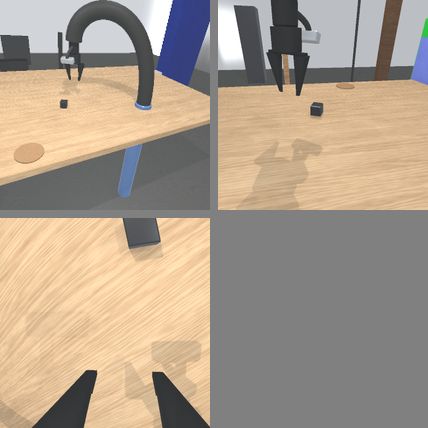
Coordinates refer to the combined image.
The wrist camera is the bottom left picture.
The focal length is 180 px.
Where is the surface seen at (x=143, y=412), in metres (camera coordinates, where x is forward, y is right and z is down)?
(0.272, 0.062, 0.154)

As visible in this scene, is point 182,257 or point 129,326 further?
point 129,326

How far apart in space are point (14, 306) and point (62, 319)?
8.0 centimetres

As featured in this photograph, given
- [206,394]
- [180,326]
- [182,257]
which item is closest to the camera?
[182,257]

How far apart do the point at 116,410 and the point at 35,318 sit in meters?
0.198

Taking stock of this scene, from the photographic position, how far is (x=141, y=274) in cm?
19.9

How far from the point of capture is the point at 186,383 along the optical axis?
240 millimetres

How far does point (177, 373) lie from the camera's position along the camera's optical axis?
0.775ft

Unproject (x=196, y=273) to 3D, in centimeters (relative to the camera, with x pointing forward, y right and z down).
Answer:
(18.7, 10.9, -6.1)

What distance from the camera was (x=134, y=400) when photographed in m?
0.264

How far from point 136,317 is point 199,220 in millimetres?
147

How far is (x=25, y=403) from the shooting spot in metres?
0.310

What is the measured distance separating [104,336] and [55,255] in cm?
12.3

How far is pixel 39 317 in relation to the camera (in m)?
0.238

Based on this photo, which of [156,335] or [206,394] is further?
[206,394]

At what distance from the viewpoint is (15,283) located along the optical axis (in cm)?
22.7

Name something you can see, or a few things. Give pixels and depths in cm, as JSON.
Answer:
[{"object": "cube", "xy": [141, 232], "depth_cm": 15.4}]

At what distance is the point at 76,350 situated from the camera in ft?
0.809
